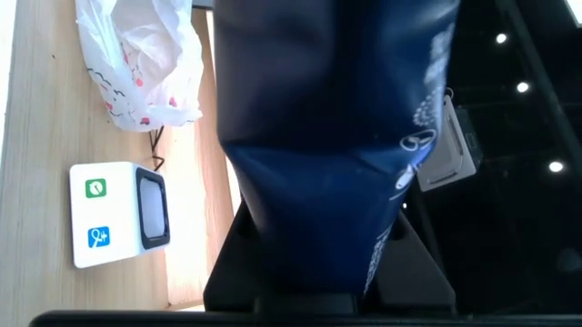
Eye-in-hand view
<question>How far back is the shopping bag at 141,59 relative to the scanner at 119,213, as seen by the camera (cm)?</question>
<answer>26 cm.</answer>
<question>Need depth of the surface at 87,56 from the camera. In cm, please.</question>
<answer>35 cm.</answer>
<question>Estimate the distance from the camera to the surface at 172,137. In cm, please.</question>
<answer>68 cm.</answer>
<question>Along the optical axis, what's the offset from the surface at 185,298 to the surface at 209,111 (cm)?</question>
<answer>15 cm.</answer>
